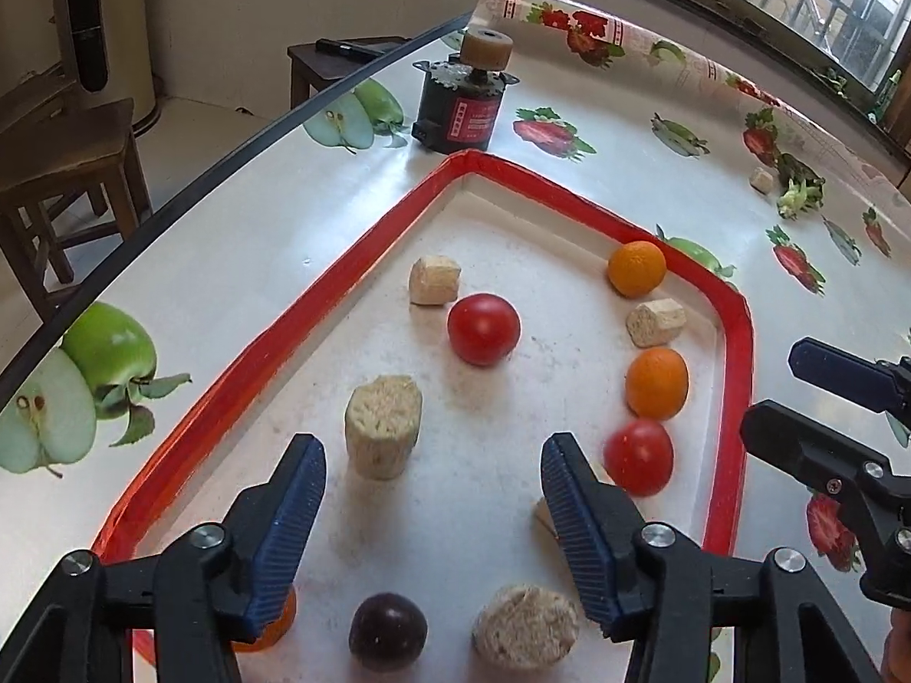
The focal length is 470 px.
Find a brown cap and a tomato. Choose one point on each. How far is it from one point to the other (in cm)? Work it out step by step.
Brown cap: pixel (487, 48), depth ≈ 27.0 cm
Tomato: pixel (483, 325), depth ≈ 20.0 cm
Gap across the image ≈ 18.0 cm
Depth gap = 27.0 − 20.0 = 7.0 cm
Straight-line distance = √(gap across the image² + depth gap²) = √(18.0² + 7.0²) = 19.3 cm
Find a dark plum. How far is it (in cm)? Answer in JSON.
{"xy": [389, 625], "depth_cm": 12.3}
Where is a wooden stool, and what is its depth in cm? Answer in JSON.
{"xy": [73, 152], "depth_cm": 70.5}
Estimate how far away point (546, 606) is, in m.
0.131
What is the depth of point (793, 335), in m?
0.284
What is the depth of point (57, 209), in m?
1.096
